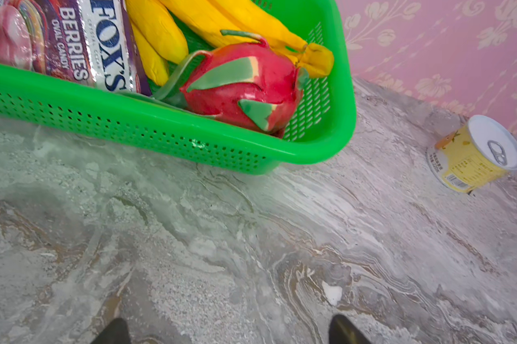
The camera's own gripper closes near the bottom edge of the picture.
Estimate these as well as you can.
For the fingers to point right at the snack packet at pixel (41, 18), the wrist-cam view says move up.
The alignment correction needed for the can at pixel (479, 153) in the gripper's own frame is 292 millimeters to the right and 36 millimeters down.
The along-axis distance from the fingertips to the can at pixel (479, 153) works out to 234 millimeters.
